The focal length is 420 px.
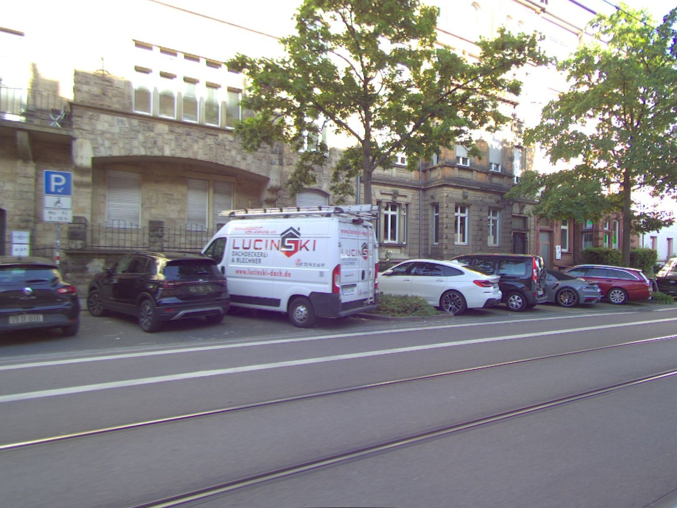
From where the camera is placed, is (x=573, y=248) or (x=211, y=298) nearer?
(x=211, y=298)

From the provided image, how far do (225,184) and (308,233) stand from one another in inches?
357

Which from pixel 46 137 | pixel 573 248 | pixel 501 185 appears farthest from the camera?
pixel 573 248

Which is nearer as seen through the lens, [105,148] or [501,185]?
[105,148]

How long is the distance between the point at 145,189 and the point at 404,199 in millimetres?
11915

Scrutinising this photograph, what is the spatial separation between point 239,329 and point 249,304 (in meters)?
1.33

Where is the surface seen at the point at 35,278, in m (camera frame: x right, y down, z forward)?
(-5.28, 0.42, 7.46)

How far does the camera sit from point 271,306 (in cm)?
979

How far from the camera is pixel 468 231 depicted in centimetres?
2143

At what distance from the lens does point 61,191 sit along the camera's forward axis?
11027mm

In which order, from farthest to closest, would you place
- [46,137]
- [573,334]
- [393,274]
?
[46,137] > [393,274] > [573,334]

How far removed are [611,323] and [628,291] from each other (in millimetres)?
7469

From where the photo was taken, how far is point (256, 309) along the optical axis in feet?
37.0

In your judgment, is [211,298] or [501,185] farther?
[501,185]

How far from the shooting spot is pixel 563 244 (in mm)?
28108

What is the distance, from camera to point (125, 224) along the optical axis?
606 inches

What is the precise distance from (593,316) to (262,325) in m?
9.27

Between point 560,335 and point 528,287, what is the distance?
191 inches

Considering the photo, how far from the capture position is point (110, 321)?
9.37 metres

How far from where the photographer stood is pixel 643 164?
50.6ft

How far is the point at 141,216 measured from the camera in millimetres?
15425

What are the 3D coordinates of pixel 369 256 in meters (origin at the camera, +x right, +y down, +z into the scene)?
(0.77, 0.07, 10.09)

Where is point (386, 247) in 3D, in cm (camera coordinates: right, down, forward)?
(222, -28, 1904)
